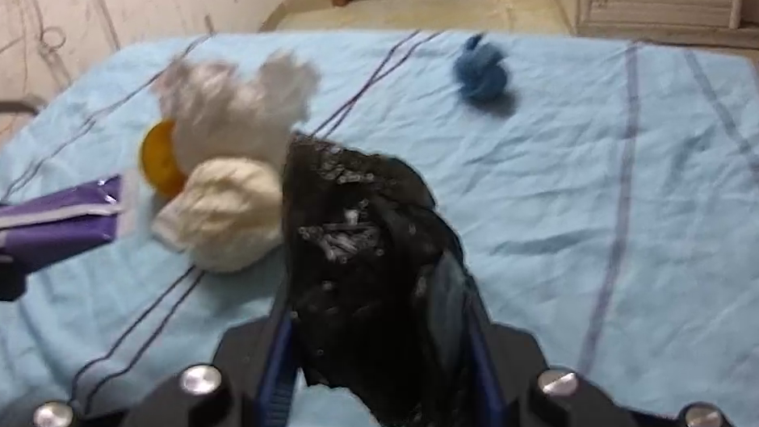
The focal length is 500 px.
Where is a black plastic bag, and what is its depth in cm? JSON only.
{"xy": [375, 265], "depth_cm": 9.4}
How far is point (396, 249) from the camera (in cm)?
9.4
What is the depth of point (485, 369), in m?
0.084
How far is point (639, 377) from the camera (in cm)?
14.1
